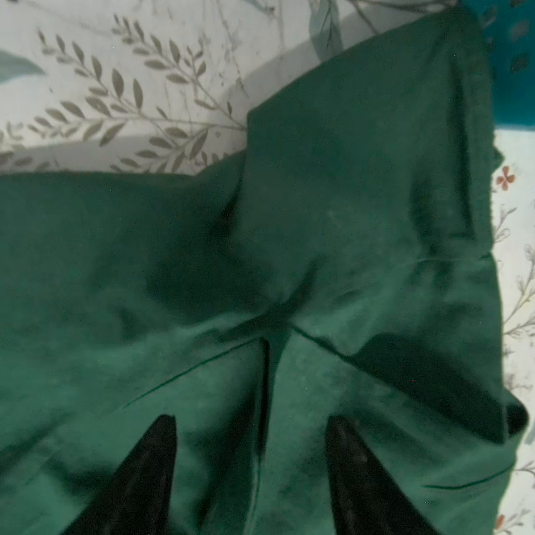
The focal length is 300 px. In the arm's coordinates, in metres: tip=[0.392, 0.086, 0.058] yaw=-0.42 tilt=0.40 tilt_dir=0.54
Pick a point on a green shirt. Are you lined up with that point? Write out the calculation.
Green shirt: pixel (117, 255)
Where the gripper would land: (229, 372)
Error right in the image ≈ -0.042 m
Error up in the image ≈ 0.050 m
Image right, in the arm's axes = (cos(yaw), sin(yaw)) = (cos(-0.42), sin(-0.42)) = (0.913, -0.408)
Image up, in the arm's axes = (-sin(yaw), cos(yaw)) = (0.408, 0.913)
Move = error right × image right + error up × image up = -0.042 × (0.913, -0.408) + 0.050 × (0.408, 0.913) = (-0.018, 0.063) m
Target = tip + move = (0.392, 0.086) + (-0.018, 0.063) = (0.374, 0.149) m
Length of the move = √((-0.018)² + 0.063²) = 0.066 m
Lined up (within 0.02 m)? 0.066 ≥ 0.02, so no
